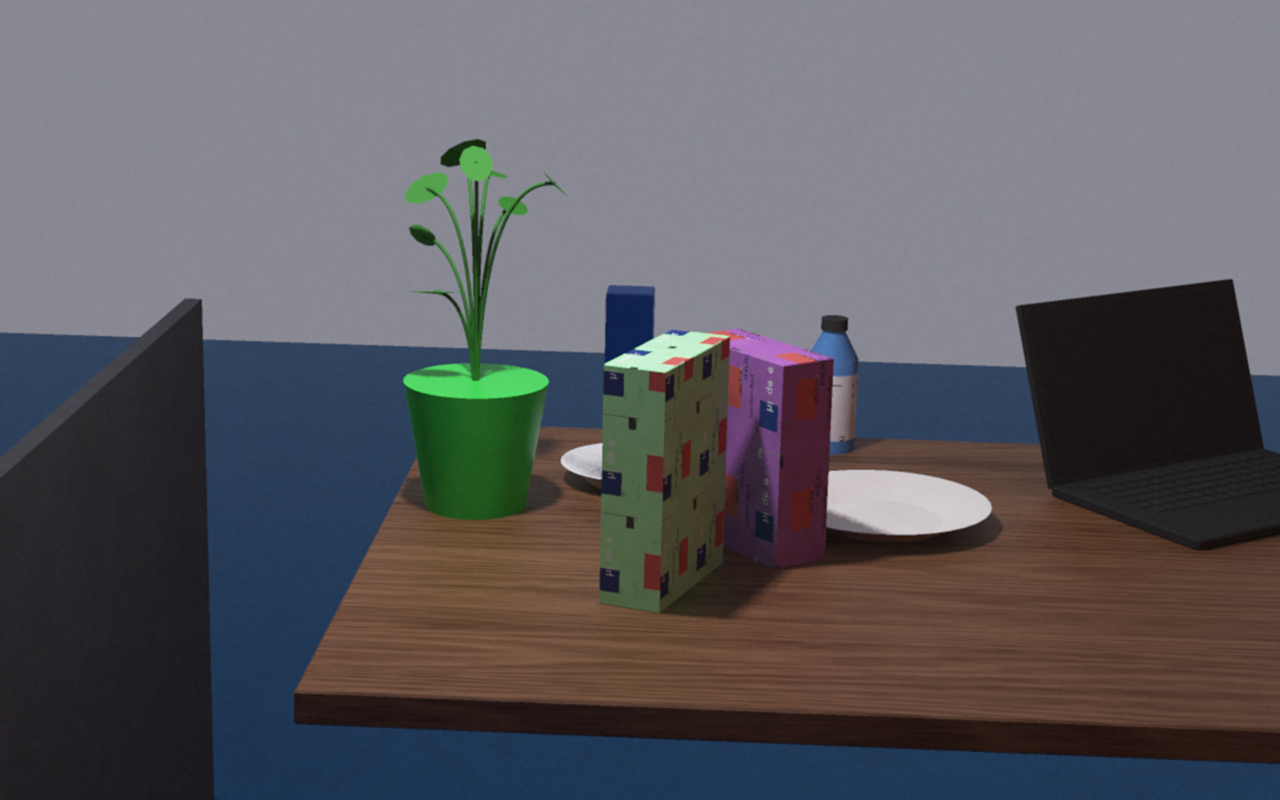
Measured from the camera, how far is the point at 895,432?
247.62 inches

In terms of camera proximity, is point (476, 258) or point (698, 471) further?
point (476, 258)

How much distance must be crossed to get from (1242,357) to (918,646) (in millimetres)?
802

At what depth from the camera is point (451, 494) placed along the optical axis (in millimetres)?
2320

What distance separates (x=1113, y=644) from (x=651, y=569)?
411 millimetres

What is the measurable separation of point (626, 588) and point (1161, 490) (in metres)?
0.677

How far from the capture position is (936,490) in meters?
2.413

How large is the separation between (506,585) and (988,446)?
739mm

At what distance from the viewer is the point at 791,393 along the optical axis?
2.160 metres

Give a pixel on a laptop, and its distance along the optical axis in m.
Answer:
[1153, 412], 2.538 m

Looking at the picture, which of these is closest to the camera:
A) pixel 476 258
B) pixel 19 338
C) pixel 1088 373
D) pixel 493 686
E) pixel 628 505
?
pixel 493 686

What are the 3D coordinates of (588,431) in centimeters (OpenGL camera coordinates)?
(-6.0, -3.6, -266.6)

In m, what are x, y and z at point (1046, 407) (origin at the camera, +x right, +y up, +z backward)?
(0.433, -0.008, -2.460)

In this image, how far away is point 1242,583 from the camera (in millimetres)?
2191

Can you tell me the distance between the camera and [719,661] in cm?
195.8

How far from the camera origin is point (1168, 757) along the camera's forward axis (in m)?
1.850

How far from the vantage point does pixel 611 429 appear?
2048mm

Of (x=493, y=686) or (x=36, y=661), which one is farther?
(x=36, y=661)

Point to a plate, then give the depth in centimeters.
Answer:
[899, 506], 239.3 centimeters
